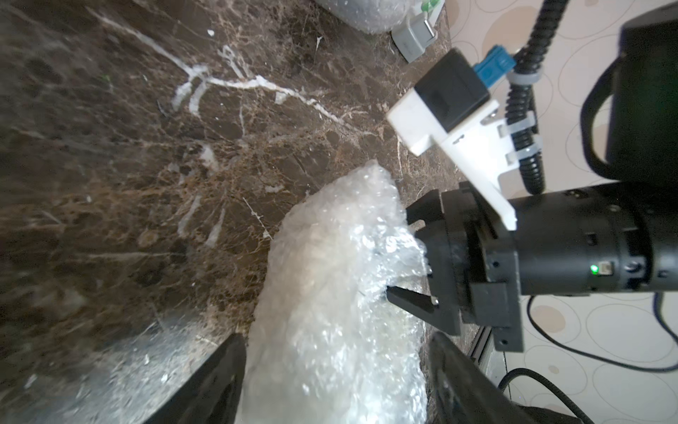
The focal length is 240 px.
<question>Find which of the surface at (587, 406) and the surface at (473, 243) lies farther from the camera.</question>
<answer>The surface at (587, 406)</answer>
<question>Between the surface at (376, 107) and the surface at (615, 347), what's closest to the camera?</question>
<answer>The surface at (376, 107)</answer>
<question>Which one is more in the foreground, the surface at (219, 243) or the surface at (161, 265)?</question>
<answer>The surface at (161, 265)</answer>
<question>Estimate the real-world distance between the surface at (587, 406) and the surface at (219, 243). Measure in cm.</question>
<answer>79.7 centimeters</answer>
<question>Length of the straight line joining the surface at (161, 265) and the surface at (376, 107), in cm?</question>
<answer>25.3 centimeters</answer>
